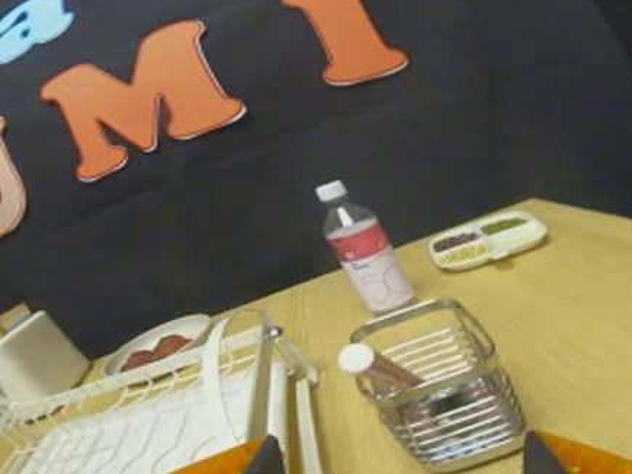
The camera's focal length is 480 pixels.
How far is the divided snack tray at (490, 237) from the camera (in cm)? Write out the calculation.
Physical size ≈ 15.7 cm
Opposite edges: (432, 259), (543, 222)
Size in the image = √((543 − 432)² + (259 − 222)²) = 117 px
Depth = focal length × physical size ÷ size in the image = 480 × 15.7 ÷ 117 = 64.4 cm
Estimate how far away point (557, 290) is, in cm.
43.2
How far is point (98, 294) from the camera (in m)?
0.783
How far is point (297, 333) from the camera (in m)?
0.581
